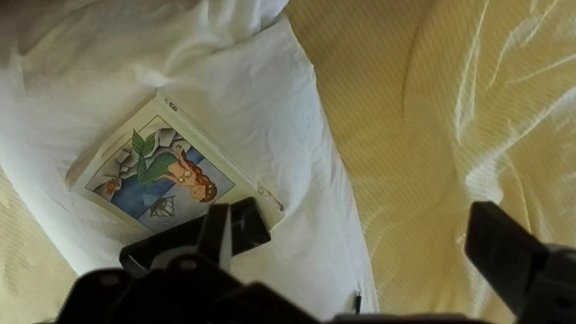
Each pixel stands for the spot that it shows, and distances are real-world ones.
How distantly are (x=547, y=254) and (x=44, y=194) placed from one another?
482mm

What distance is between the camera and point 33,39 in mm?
424

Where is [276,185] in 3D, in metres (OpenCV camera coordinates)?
(-0.013, 0.026, 0.500)

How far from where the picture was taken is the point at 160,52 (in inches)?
15.91

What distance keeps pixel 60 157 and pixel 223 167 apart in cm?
16.4

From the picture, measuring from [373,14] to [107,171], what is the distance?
0.380m

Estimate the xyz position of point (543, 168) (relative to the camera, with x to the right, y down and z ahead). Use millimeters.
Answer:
(391, 10, 699)

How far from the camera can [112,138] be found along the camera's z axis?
415 millimetres

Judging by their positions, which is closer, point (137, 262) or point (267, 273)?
point (137, 262)

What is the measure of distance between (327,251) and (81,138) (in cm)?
32.4

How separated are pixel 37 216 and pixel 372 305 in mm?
472

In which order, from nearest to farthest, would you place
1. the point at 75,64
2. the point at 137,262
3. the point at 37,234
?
the point at 75,64 → the point at 137,262 → the point at 37,234

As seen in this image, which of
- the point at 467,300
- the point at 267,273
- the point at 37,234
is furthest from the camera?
the point at 467,300

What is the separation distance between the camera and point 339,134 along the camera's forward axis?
0.653m

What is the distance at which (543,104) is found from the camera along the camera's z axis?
1.968 feet

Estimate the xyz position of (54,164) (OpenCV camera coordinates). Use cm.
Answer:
(-24.0, 0.2, 44.6)

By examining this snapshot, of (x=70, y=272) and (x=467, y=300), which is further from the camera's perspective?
(x=467, y=300)

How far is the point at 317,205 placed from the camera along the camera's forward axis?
556 mm

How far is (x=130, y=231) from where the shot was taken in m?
0.471

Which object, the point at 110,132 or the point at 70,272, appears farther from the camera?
the point at 70,272

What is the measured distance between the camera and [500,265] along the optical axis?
0.141 meters

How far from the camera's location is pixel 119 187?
1.437ft

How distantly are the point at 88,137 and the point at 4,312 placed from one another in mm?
511
